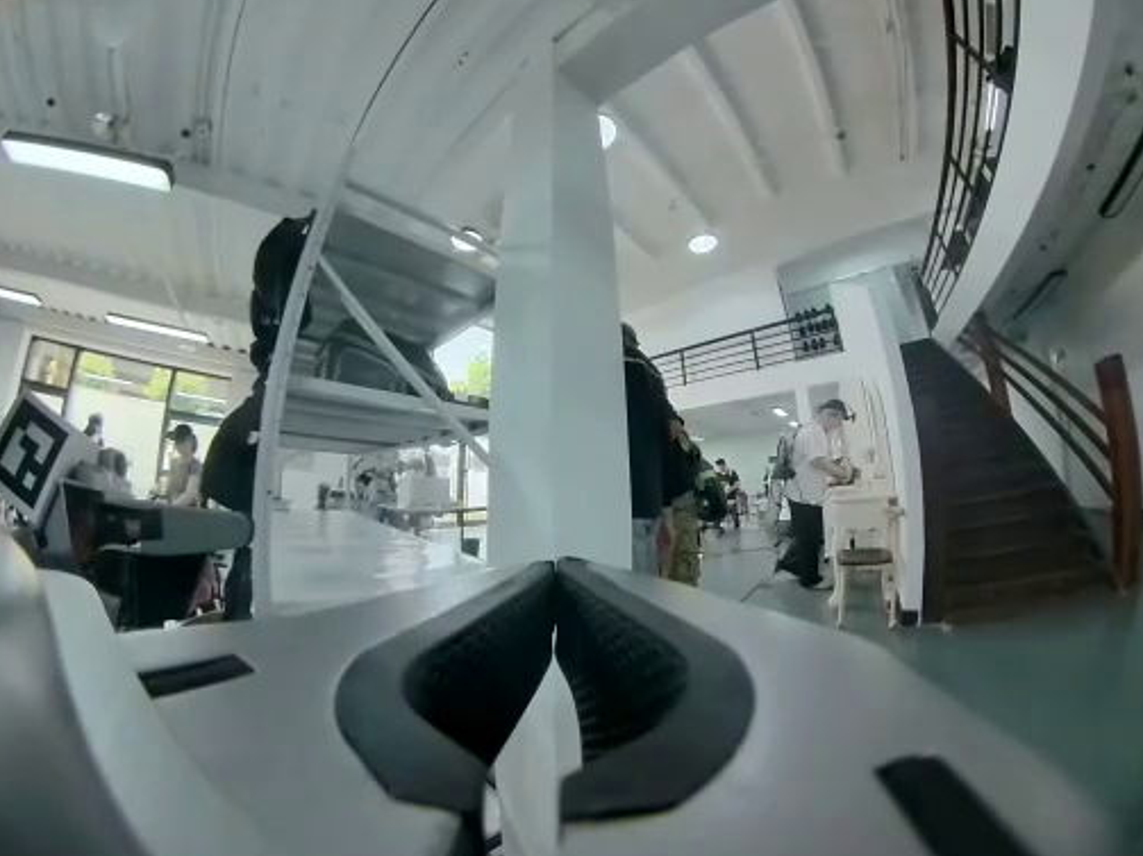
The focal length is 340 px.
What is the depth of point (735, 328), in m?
6.13
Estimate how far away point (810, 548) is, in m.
2.35
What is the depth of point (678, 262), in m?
6.88
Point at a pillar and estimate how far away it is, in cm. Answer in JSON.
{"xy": [562, 325], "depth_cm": 69.7}
